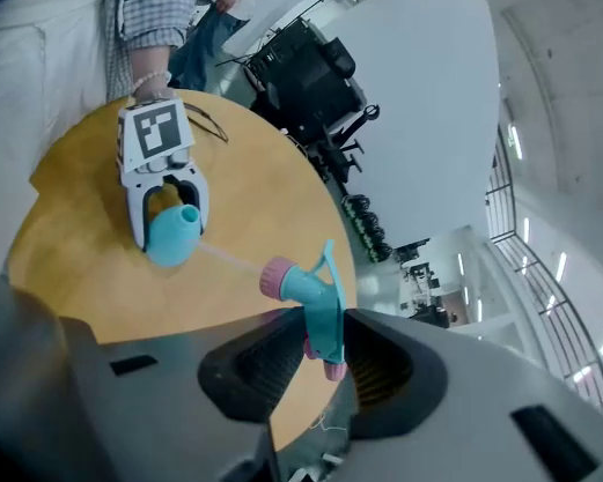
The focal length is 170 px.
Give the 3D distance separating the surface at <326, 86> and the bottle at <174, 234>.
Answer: 1656 millimeters
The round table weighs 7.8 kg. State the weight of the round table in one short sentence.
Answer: The round table weighs 7.8 kg.
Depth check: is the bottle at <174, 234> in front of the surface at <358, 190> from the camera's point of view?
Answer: yes
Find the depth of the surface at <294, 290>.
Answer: 109 millimeters
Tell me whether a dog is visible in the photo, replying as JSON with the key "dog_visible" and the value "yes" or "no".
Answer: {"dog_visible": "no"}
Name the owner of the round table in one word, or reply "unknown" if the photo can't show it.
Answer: Unknown
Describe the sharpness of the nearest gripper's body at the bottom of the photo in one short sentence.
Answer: The nearest gripper's body looks soft and blurry.
